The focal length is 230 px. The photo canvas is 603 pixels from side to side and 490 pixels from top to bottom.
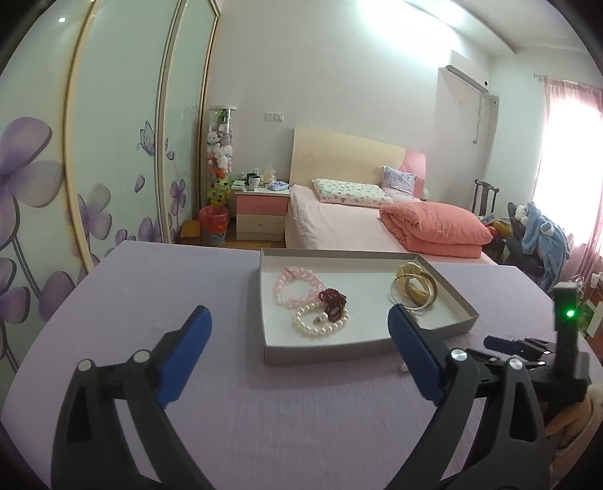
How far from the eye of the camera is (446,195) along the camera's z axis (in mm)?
2472

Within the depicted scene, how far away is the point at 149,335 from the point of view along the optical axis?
225 mm

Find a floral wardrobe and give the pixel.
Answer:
(94, 150)

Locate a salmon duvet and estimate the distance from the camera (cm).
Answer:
[433, 225], 116.6 cm

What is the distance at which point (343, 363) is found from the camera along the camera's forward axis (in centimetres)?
23.8

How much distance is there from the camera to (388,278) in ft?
1.340

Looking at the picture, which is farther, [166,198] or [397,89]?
[397,89]

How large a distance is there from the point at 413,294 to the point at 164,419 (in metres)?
0.378

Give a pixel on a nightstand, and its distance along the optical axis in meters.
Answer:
[260,215], 1.953 meters

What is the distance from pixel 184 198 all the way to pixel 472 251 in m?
2.183

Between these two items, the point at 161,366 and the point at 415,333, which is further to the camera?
the point at 415,333

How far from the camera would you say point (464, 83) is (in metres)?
1.797

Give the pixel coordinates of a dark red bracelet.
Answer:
(334,301)

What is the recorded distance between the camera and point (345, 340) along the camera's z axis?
0.882 ft

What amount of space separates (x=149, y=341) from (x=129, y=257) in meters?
0.226

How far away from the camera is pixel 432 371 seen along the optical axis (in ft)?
0.217

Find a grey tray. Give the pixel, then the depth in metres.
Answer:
[323, 352], 0.225 metres

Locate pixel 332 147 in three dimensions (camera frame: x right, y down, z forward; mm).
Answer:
(298, -931, 2035)

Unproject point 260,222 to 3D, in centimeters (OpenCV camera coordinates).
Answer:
(-34.6, -20.3, 198.4)

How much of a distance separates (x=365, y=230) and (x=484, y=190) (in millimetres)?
1923

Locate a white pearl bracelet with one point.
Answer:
(319, 323)

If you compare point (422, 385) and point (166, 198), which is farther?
point (166, 198)

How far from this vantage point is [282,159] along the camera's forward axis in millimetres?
2090
